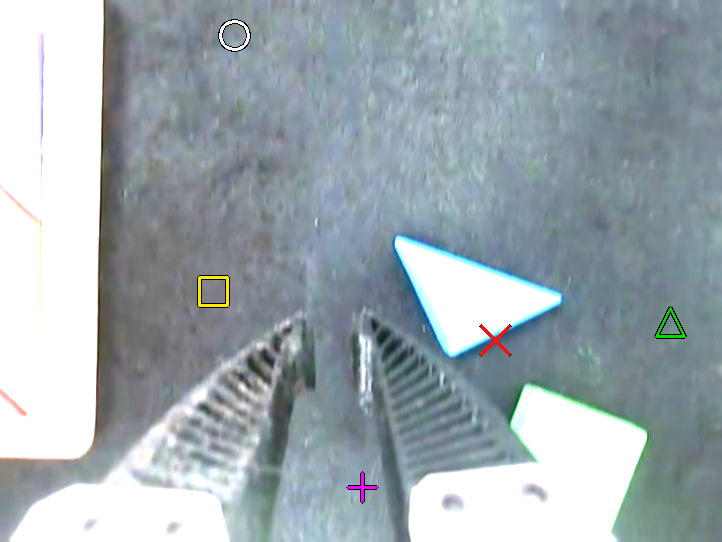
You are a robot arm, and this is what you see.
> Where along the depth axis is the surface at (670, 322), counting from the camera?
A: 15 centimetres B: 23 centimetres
A
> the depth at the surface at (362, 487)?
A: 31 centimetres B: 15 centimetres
B
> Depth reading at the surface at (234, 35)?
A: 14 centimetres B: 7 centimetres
A
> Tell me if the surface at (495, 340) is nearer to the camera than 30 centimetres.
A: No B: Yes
B
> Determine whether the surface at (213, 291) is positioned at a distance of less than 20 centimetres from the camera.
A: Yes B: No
A
